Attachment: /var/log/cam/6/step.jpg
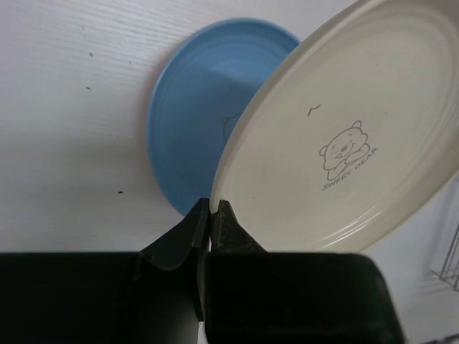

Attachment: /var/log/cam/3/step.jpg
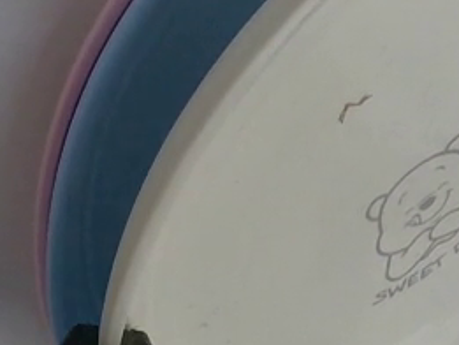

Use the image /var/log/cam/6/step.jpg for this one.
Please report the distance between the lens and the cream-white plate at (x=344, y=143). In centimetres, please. 16.8
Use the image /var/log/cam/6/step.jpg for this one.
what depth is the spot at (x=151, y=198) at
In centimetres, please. 28.1
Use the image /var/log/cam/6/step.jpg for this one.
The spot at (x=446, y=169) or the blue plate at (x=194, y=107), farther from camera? blue plate at (x=194, y=107)
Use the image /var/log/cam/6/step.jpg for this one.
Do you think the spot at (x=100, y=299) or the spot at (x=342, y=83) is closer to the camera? spot at (x=100, y=299)
